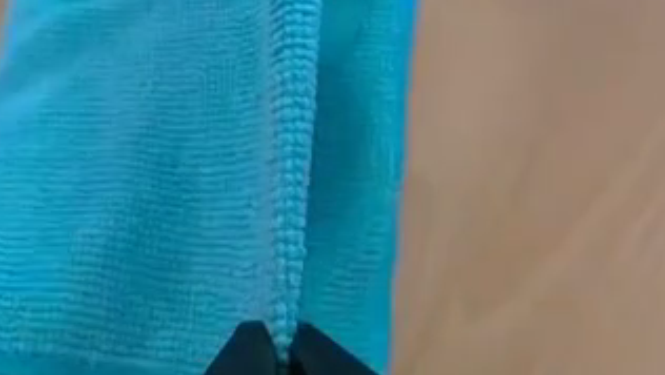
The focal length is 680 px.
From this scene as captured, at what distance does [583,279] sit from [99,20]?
0.403 feet

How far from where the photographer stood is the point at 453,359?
0.144 m

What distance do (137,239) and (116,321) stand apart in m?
0.018

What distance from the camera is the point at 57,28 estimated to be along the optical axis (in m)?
0.160

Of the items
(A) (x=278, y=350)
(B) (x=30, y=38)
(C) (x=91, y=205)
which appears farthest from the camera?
(B) (x=30, y=38)

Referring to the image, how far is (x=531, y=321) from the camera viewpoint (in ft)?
0.482

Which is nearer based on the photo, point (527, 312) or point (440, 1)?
point (527, 312)

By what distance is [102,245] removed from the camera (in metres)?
0.134

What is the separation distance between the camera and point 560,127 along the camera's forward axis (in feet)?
0.532

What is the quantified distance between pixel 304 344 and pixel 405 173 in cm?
7.2

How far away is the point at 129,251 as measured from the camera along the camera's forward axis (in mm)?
135

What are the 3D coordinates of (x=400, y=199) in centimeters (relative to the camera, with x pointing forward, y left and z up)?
(15.6, -1.4, -0.3)

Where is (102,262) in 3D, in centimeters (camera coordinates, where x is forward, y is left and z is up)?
(13.3, 4.7, -1.5)

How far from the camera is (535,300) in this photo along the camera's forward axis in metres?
0.148

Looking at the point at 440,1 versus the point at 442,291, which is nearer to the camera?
the point at 442,291

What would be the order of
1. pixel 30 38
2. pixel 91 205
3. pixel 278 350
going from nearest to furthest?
1. pixel 278 350
2. pixel 91 205
3. pixel 30 38

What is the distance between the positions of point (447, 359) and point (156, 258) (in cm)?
6.3

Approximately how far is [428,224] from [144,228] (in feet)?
0.201

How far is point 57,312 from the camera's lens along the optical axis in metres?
0.128

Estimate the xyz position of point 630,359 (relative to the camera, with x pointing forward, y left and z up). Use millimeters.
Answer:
(144, -58, -34)

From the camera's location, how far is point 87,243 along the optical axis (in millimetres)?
134

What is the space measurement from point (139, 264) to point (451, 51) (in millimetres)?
88

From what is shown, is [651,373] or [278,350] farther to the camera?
[651,373]
